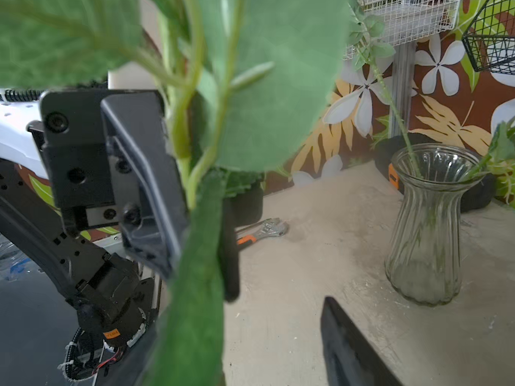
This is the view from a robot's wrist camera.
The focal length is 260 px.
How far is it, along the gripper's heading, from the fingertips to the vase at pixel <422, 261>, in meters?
0.20 meters ahead.
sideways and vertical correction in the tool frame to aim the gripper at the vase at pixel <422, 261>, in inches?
You'd move 9 inches right and 7 inches down.
